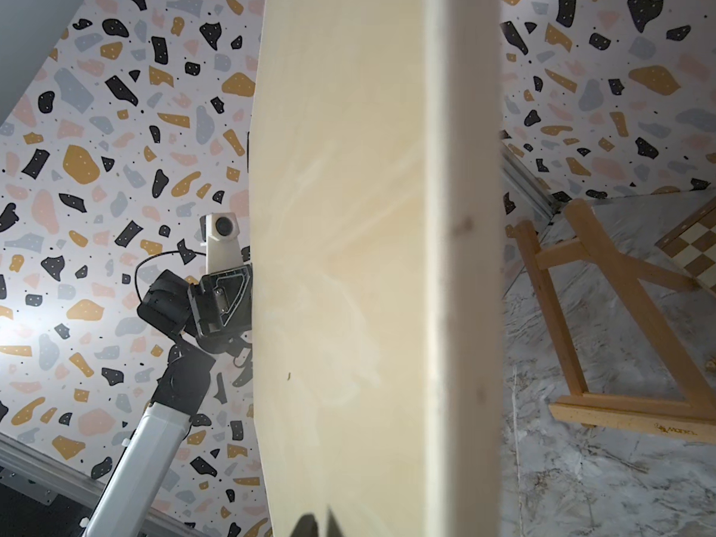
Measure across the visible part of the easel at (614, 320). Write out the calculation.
Actual size ≈ 24.2 cm
Endpoints: (575, 200), (651, 434)
Apparent size = sqrt((651 - 575)^2 + (434 - 200)^2) = 246 px
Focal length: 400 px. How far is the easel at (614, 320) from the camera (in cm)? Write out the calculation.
Depth = focal length * actual size / apparent size = 400 * 24.2 / 246 = 39.3 cm
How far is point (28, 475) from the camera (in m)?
0.76
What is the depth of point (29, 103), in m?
0.70
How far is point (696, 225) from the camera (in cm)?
53.1
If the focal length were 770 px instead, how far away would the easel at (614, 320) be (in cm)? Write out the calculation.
Depth = focal length * actual size / apparent size = 770 * 24.2 / 246 = 75.7 cm
